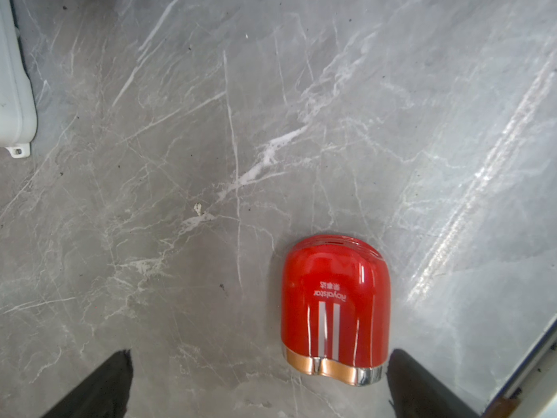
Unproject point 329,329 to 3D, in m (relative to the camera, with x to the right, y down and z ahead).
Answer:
(0.024, 0.055, 0.131)

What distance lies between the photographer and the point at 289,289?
0.140 metres

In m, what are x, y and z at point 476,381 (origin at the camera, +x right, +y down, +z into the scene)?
(0.107, 0.088, 0.151)

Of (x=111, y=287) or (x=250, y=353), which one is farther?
(x=111, y=287)

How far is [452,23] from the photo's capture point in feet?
0.414

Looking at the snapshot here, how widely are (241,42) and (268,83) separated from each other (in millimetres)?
27

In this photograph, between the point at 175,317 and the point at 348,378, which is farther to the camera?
the point at 175,317

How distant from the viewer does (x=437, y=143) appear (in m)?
0.136

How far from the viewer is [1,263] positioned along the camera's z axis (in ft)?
0.810

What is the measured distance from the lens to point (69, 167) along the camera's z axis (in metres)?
0.201

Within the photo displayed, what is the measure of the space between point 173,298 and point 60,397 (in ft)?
0.659

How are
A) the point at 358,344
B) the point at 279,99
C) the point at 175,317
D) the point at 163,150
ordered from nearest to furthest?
the point at 358,344, the point at 279,99, the point at 163,150, the point at 175,317

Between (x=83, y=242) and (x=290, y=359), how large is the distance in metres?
0.189

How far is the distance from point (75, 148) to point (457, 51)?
24.7 centimetres

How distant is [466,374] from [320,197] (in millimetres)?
120

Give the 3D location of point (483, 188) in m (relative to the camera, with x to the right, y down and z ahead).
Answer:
(0.098, -0.009, 0.134)

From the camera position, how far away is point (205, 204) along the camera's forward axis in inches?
6.87

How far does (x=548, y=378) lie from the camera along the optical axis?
0.468 feet

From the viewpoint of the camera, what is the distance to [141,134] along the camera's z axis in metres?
0.178

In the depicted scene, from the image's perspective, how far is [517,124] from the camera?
0.416ft

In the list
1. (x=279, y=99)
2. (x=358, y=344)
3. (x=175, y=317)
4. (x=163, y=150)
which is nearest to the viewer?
(x=358, y=344)

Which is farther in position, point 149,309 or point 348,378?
point 149,309

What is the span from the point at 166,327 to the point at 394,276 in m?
0.170
